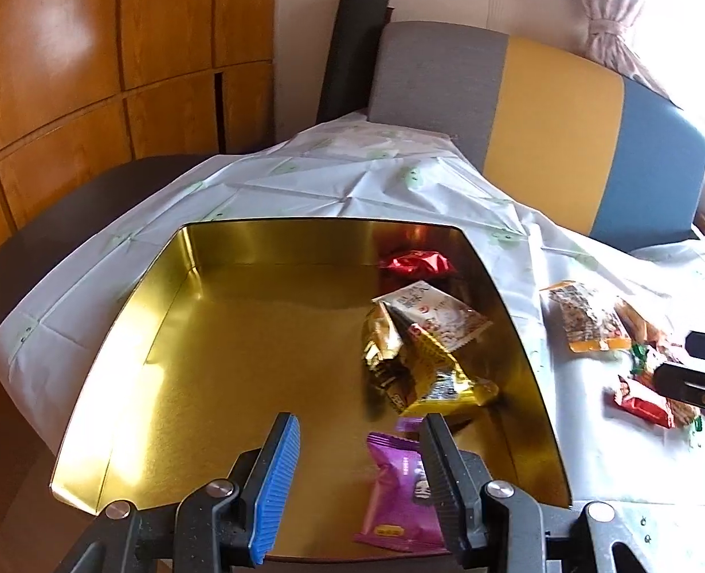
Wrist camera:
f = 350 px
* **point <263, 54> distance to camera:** 113.7 centimeters
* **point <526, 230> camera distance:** 43.7 centimeters
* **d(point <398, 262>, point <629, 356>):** 25.9 centimeters
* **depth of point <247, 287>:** 31.7 centimeters
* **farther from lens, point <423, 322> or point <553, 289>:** point <553, 289>
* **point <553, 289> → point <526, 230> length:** 14.0 centimeters
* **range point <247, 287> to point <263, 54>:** 126.0 centimeters
